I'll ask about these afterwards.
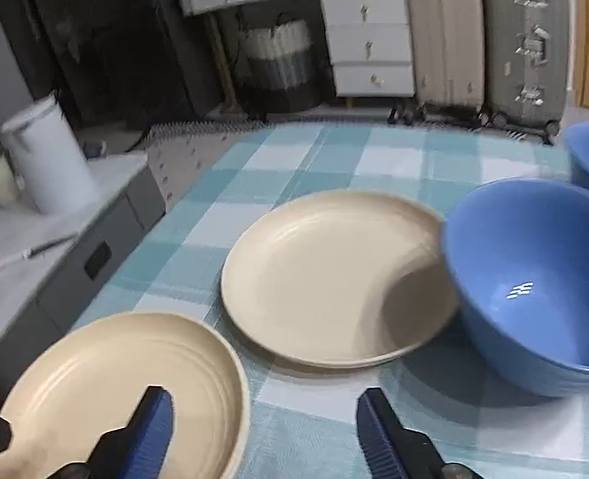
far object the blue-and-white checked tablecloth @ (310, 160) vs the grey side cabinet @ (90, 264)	The grey side cabinet
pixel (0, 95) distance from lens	226.1 centimeters
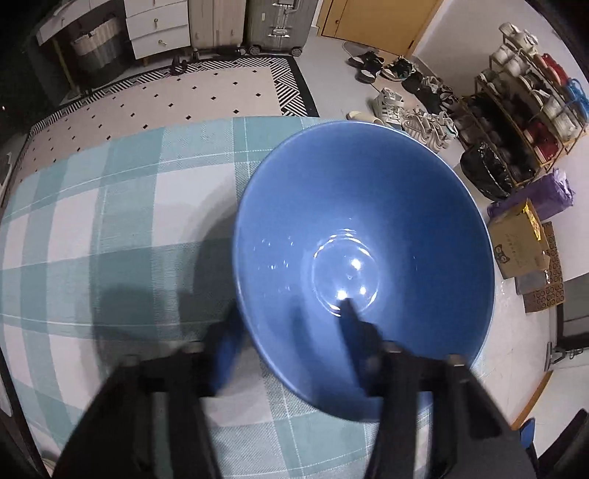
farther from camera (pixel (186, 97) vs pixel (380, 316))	Pixel (186, 97)
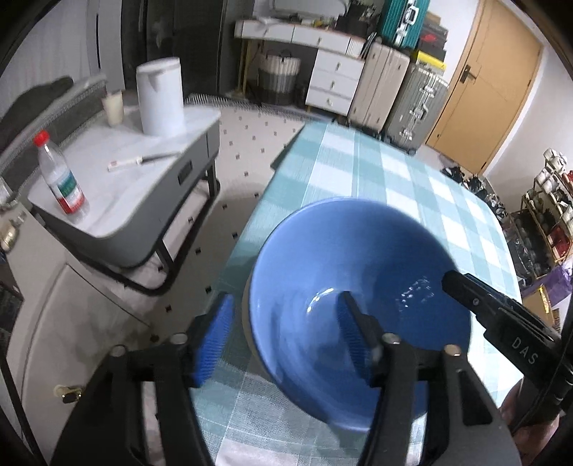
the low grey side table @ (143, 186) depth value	40.9 centimeters
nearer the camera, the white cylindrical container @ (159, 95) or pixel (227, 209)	The white cylindrical container @ (159, 95)
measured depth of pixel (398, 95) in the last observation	121.2 centimeters
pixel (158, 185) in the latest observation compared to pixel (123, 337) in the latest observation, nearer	Pixel (123, 337) in the latest observation
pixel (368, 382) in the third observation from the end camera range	25.1 centimeters
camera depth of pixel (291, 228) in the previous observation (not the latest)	13.1 centimeters
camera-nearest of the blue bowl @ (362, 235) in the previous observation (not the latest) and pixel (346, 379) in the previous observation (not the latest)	Pixel (346, 379) in the previous observation (not the latest)
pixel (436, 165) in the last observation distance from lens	156.9 centimeters
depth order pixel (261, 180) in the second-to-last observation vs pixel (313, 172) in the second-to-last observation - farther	Pixel (313, 172) in the second-to-last observation
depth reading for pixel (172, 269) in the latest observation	63.2 centimeters
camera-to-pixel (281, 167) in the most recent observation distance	37.1 centimeters
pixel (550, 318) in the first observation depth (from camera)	25.0 centimeters
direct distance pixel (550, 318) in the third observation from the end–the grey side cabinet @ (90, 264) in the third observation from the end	71.2 centimeters
